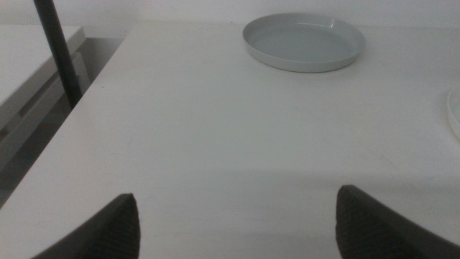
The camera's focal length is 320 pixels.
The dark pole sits 35.0 centimetres from the gripper's fingertips.
